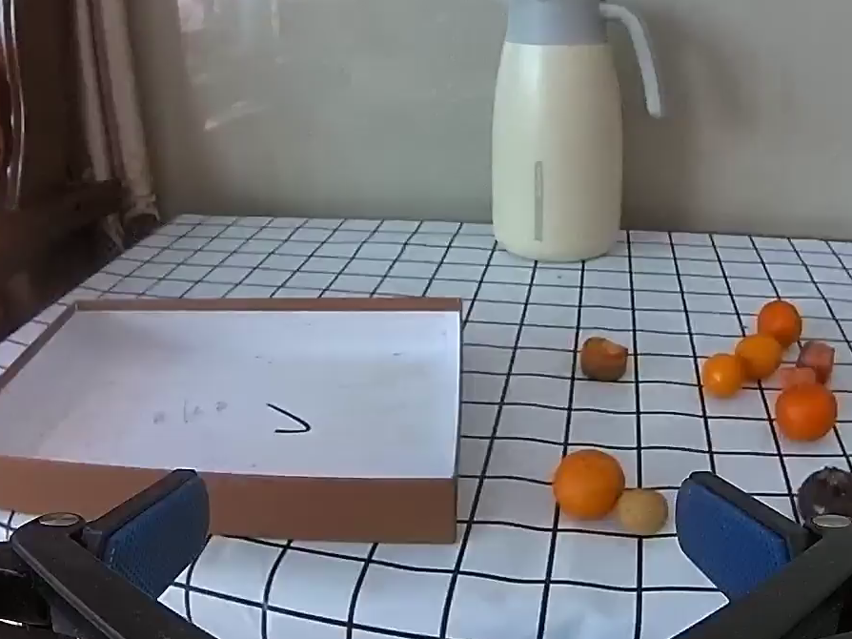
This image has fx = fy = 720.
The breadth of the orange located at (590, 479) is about 40 millimeters.
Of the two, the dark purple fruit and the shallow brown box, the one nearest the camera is the dark purple fruit.
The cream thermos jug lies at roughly 642 millimeters from the camera.
